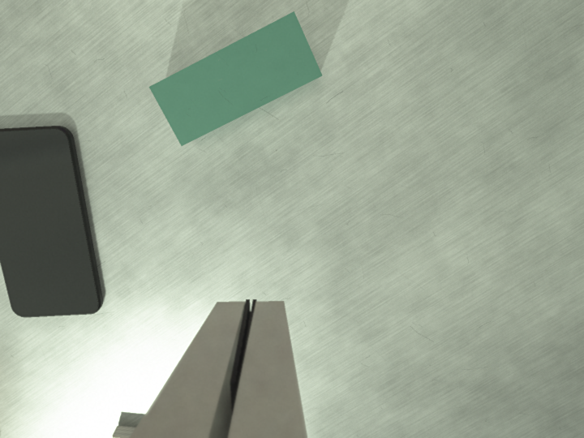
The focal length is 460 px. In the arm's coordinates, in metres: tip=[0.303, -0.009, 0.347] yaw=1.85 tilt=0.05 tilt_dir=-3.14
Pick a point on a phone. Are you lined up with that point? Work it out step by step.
Phone: at (45, 225)
Where the gripper would land: (275, 157)
Offset right in the image ≈ -0.187 m
Offset up in the image ≈ -0.053 m
Image right, in the arm's axes = (cos(yaw), sin(yaw)) = (cos(1.85), sin(1.85)) = (-0.276, 0.961)
Image up, in the arm's axes = (-sin(yaw), cos(yaw)) = (-0.961, -0.276)
Move = offset right · image right + offset up · image up = -0.187 · (-0.276, 0.961) + (-0.053) · (-0.961, -0.276) = (0.103, -0.165) m
Goal = tip + move = (0.303, -0.009) + (0.103, -0.165) = (0.406, -0.174) m
Length of the move = √(0.103² + (-0.165)²) = 0.195 m
Lined up (within 0.02 m)? 0.195 ≥ 0.02, so no
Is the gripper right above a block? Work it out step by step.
Block: at (237, 79)
Where the gripper would land: (275, 157)
Offset right in the image ≈ -0.024 m
Offset up in the image ≈ 0.059 m
Image right, in the arm's axes = (cos(yaw), sin(yaw)) = (cos(1.85), sin(1.85)) = (-0.276, 0.961)
Image up, in the arm's axes = (-sin(yaw), cos(yaw)) = (-0.961, -0.276)
Move = offset right · image right + offset up · image up = -0.024 · (-0.276, 0.961) + 0.059 · (-0.961, -0.276) = (-0.050, -0.039) m
Goal = tip + move = (0.303, -0.009) + (-0.050, -0.039) = (0.253, -0.048) m
Length of the move = √((-0.050)² + (-0.039)²) = 0.063 m
Lined up (within 0.02 m)? 0.063 ≥ 0.02, so no
